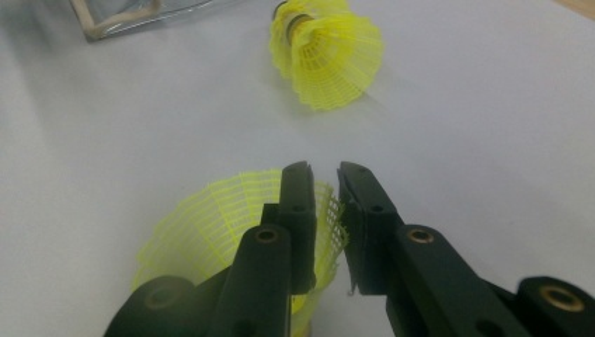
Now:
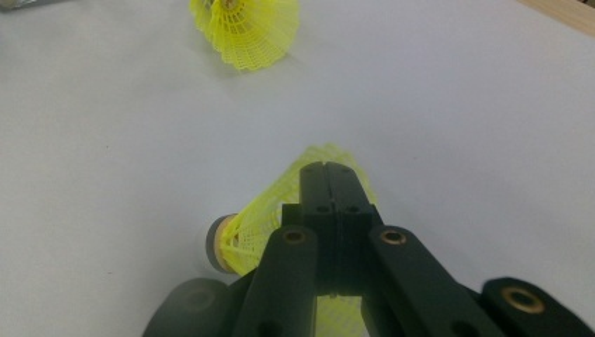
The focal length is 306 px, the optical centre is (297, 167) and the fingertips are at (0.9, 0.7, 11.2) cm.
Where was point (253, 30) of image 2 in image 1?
[328, 66]
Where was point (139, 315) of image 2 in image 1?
out of view
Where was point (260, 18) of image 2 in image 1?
[336, 55]
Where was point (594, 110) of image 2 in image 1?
out of view
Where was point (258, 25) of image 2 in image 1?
[334, 62]
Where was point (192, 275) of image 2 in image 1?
out of view
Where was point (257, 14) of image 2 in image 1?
[333, 50]
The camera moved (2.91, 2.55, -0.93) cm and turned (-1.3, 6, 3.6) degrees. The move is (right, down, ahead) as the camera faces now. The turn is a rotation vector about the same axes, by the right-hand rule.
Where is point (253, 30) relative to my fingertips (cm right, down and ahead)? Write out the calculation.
Same point in image 1: (328, 66)
Lens distortion: small
With the camera's turn undone = (328, 66) rotated by (1.3, -6, -3.6) degrees = (289, 58)
Shift in x = 289 - 253 = 36 px
Pixels from centre = 289 - 297 = -8 px
Depth = (focal length · move right - pixels from centre · move ahead) / shift = (306 · 2.91 - (-8) · (-0.93)) / 36 = (890.46 - 7.44) / 36 = 883.02 / 36 = 24.5 cm
Right of the camera = (x - centre x) · depth / focal length = (253 - 297) · 24.5 / 306 = -3.5 cm
Down from the camera = (y - centre y) · depth / focal length = (30 - 167) · 24.5 / 306 = -11.0 cm
From the fingertips = (right, down, depth) - fingertips = (-3.5, -11.0, 24.5) - (0.9, 0.7, 11.2) = (-4.4, -11.7, 13.3) cm
Is that point where the fingertips would close? no
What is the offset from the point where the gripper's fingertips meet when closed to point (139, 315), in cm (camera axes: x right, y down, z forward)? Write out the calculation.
Same point in image 1: out of view, so can't triangulate
Estimated depth ≈ 13.8 cm
Right of the camera = (x - centre x) · depth / focal length = (139 - 297) · 13.8 / 306 = -7.1 cm
Down from the camera = (y - centre y) · depth / focal length = (315 - 167) · 13.8 / 306 = 6.7 cm
From the fingertips = (right, down, depth) - fingertips = (-7.1, 6.7, 13.8) - (0.9, 0.7, 11.2) = (-8.0, 6.0, 2.6) cm
Is that point where the fingertips would close? no
